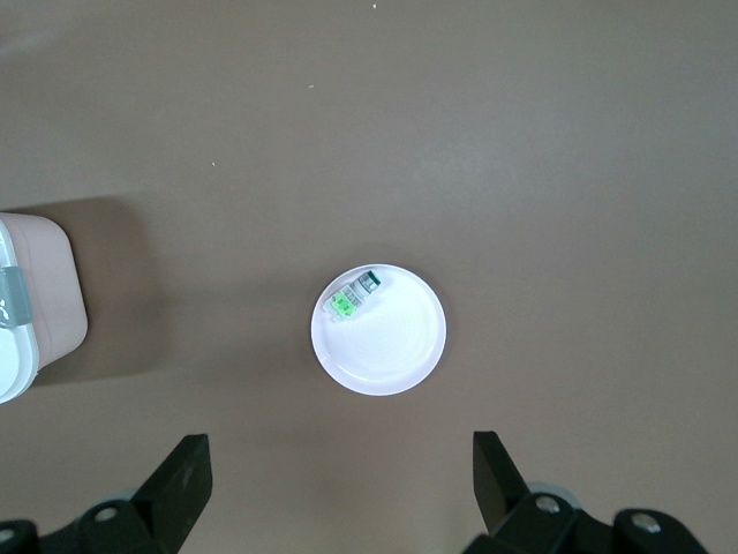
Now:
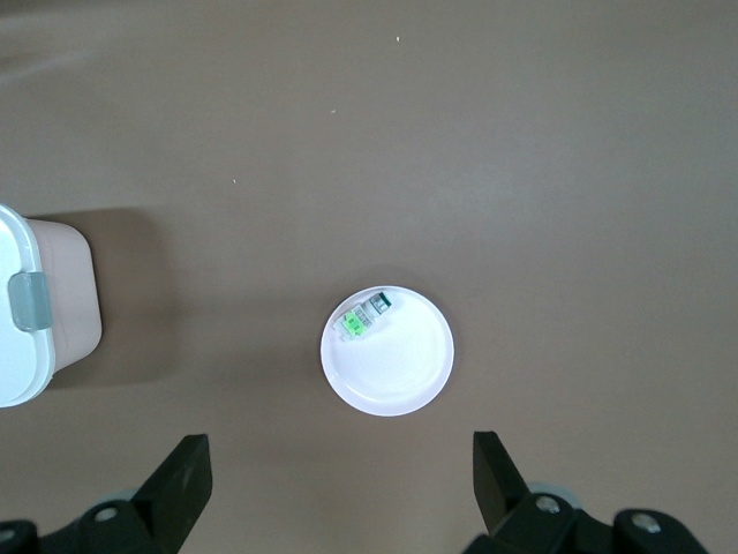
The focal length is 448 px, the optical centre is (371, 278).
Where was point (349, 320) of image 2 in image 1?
[339, 300]
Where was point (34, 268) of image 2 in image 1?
[8, 263]
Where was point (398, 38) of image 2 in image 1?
[374, 5]
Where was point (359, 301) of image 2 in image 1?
[347, 281]
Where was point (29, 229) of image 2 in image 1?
[1, 223]
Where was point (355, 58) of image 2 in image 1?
[331, 29]
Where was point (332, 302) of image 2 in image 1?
[320, 284]
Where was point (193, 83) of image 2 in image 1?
[164, 63]
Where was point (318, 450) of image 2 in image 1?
[315, 433]
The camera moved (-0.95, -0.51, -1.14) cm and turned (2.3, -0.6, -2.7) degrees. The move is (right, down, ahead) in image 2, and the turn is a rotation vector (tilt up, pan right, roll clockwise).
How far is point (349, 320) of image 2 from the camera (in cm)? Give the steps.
Same point in image 1: (339, 300)
Lens distortion: small
Without the rotation = (339, 300) rotated by (-2.3, 0.6, 2.7) degrees = (342, 317)
Disparity in x = 342 - 349 = -7 px, too small to triangulate
Depth ≈ 60.2 cm
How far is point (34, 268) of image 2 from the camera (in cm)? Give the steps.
Same point in image 1: (8, 263)
Lens distortion: small
Without the rotation = (8, 263) rotated by (-2.3, 0.6, 2.7) degrees = (17, 264)
Disparity in x = 17 - 34 = -17 px
Pixels from centre = 17 - 371 = -354 px
Depth = (focal length · move right - pixels from centre · move ahead) / disparity = (448 · (-0.95) - (-354) · (-1.14)) / (-17) = (-425.6 - 403.56) / (-17) = -829.16 / (-17) = 48.8 cm
